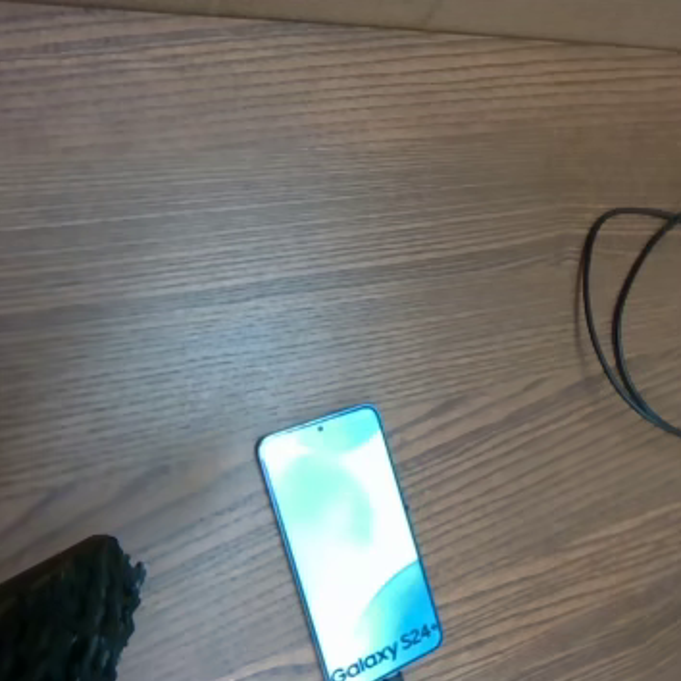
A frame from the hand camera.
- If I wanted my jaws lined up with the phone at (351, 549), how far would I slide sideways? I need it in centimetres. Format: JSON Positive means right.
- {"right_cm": -4.8}
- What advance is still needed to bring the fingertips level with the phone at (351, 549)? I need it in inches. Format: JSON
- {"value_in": 8.2}
